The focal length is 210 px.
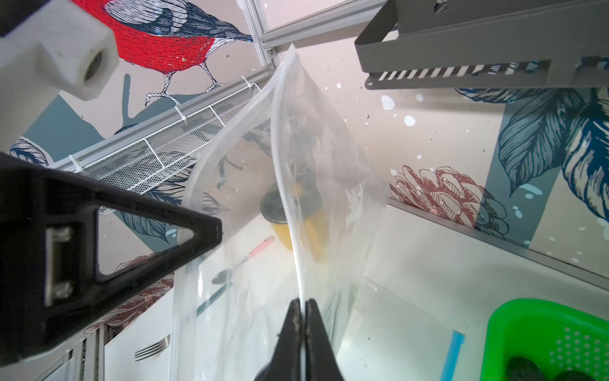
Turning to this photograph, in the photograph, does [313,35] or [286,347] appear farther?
[313,35]

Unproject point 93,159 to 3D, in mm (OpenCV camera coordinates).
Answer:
(-429, -54, 436)

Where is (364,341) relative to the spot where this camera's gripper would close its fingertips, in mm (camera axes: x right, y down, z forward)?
(106, 194, 270)

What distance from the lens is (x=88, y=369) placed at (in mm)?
476

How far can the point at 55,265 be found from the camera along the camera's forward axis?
83 millimetres

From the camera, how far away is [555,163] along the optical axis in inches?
13.02

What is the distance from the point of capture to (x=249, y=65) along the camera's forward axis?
24.45 inches

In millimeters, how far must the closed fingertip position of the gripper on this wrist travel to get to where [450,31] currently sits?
255

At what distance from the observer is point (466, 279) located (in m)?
0.390

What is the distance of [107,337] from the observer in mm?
534

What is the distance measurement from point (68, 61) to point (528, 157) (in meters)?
0.538

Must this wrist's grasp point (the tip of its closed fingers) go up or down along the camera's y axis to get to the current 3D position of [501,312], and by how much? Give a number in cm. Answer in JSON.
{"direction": "down", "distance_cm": 9.4}

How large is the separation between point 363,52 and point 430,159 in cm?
30.4

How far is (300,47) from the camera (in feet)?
1.825

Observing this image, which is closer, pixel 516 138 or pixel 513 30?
pixel 513 30

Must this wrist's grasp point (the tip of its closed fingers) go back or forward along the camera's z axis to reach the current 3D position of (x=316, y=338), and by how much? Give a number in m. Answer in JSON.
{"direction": "back", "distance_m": 0.024}

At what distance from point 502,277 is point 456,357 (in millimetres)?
162

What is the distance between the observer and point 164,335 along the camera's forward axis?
1.583ft

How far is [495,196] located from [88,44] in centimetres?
57.5

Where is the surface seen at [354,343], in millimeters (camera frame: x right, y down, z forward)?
(89, 249, 368)

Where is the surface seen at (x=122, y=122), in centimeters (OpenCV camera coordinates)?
(-40.8, -13.8, 48.2)

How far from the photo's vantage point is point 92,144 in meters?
0.459

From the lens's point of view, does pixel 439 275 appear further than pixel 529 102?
Yes

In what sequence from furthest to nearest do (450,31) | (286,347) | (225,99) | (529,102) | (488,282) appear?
(225,99), (488,282), (529,102), (450,31), (286,347)

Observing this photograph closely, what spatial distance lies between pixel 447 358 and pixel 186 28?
2.597 ft

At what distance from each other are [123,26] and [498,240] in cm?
87.5

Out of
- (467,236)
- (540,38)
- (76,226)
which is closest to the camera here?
(76,226)
